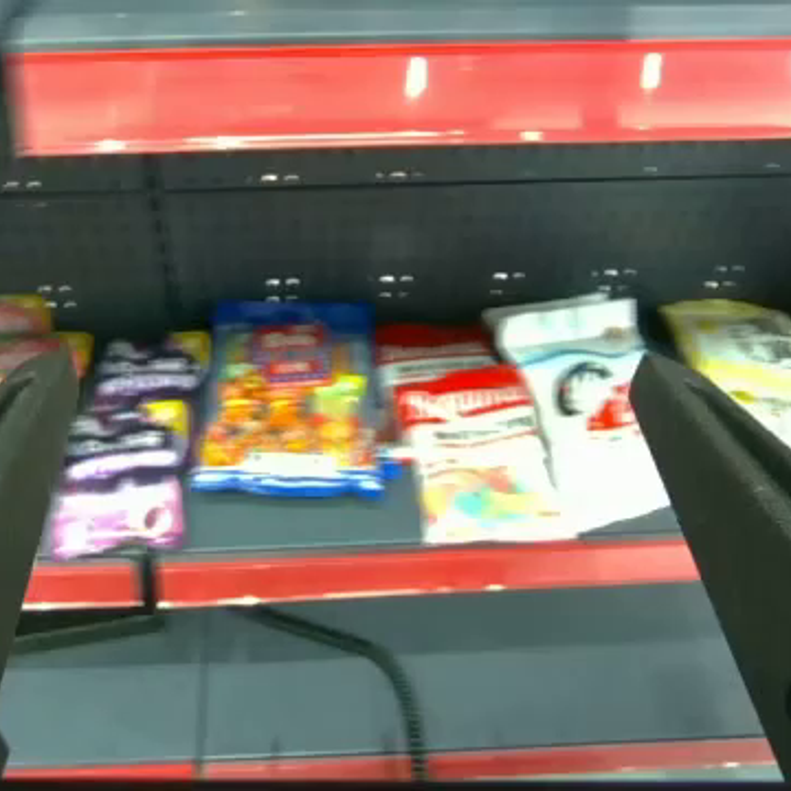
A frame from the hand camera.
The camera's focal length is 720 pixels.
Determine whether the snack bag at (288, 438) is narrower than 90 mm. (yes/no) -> No
